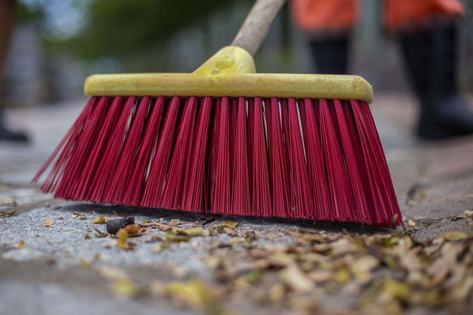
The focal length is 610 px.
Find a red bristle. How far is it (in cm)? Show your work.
Pixel: (229, 158)
Opposite edges: (56, 150), (388, 170)
Apparent span = √((388 − 56)² + (170 − 150)²) = 333 px
Real span ≈ 34.1 cm
Distance = focal length × real span ÷ apparent span = 610 × 34.1 ÷ 333 = 62.5 cm
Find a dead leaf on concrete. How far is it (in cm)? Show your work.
Pixel: (193, 294)
Opposite edges: (164, 289), (218, 297)
Apparent span = √((218 − 164)² + (297 − 289)²) = 55 px
Real span ≈ 4.0 cm
Distance = focal length × real span ÷ apparent span = 610 × 4.0 ÷ 55 = 44.4 cm
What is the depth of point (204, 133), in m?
0.643
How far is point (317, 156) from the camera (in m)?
0.607
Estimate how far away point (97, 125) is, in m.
0.682
